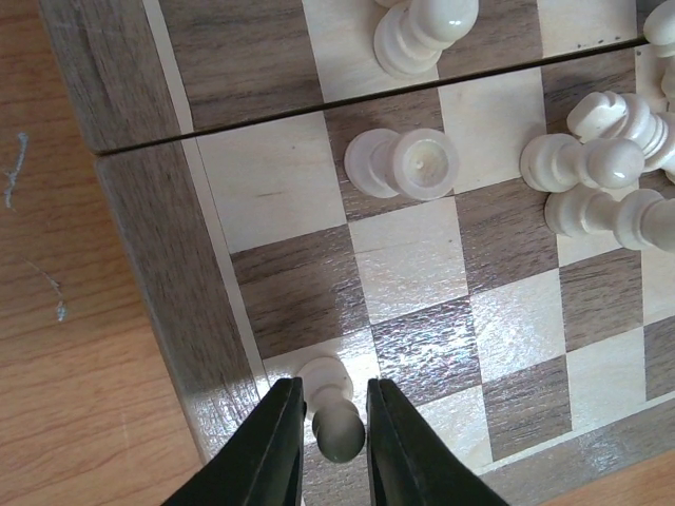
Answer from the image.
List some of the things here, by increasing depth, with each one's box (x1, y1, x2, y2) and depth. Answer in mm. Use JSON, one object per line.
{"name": "white chess piece", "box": [345, 129, 459, 200], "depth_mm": 77}
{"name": "white chess piece", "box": [296, 357, 365, 463], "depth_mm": 85}
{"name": "white chess piece", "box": [374, 0, 479, 79], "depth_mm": 86}
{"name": "wooden chessboard", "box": [40, 0, 661, 152], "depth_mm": 89}
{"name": "white chess piece", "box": [545, 184, 675, 253], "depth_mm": 93}
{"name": "white chess piece", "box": [567, 92, 675, 180], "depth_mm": 103}
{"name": "white chess piece", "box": [520, 134, 644, 193], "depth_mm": 105}
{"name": "wooden chessboard", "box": [98, 46, 675, 504], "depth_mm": 130}

